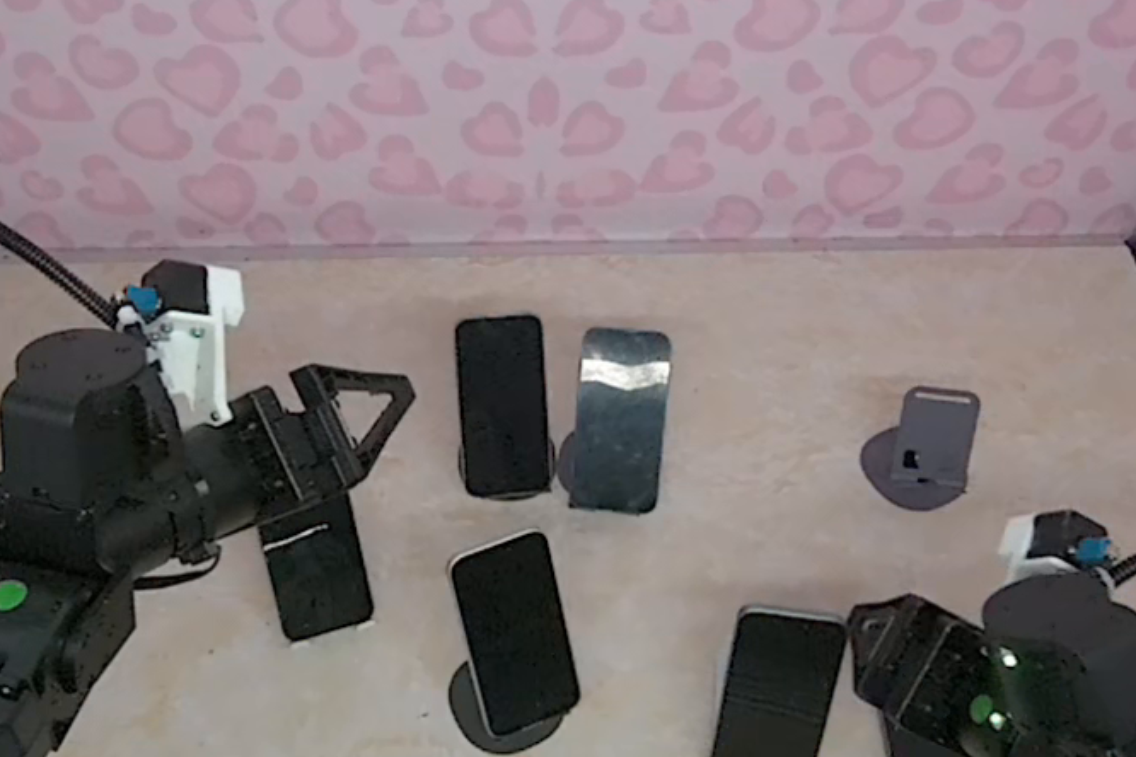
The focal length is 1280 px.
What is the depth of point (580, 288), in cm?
121.2
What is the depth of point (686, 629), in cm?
98.2
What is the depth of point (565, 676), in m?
0.879
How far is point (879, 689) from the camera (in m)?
0.716
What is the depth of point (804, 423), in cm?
110.9
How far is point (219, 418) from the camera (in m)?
0.652
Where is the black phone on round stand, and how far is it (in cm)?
(509, 595), 83.7 cm
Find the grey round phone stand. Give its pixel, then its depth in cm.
(923, 462), 102.7 cm
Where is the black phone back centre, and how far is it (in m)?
(502, 367), 0.995 m
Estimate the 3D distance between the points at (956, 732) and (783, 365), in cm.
50.2
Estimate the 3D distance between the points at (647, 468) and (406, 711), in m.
0.267
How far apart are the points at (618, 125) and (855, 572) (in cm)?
44.4
